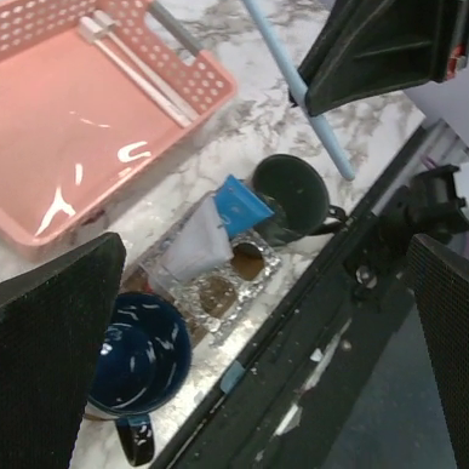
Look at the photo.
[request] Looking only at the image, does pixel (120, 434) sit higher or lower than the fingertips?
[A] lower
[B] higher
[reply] A
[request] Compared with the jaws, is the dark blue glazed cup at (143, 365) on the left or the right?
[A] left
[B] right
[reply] A
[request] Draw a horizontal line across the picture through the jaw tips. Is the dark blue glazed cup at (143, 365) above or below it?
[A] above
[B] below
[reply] B
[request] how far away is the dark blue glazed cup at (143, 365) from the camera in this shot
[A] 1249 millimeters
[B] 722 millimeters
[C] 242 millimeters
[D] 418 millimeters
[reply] D
